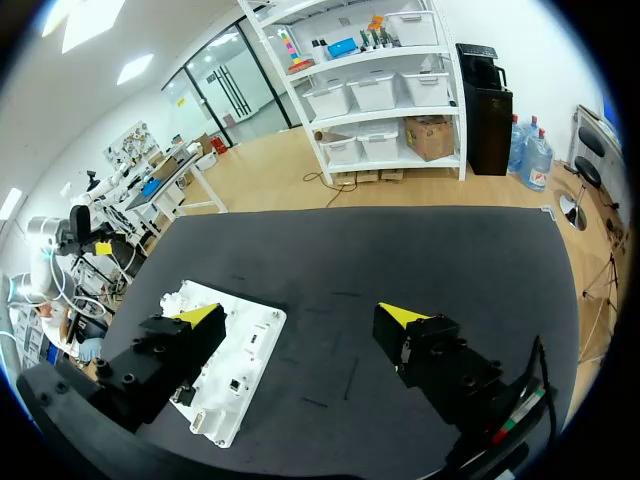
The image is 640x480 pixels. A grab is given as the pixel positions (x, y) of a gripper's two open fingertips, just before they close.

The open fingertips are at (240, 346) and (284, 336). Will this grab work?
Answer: Yes

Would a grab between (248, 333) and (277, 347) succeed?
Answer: Yes

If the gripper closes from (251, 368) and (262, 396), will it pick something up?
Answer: No

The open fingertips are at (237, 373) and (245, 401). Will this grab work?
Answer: Yes

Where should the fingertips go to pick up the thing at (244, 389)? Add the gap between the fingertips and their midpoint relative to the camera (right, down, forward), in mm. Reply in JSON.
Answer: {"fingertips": [[240, 402], [242, 373]], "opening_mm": 47, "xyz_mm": [-95, 217, 230]}

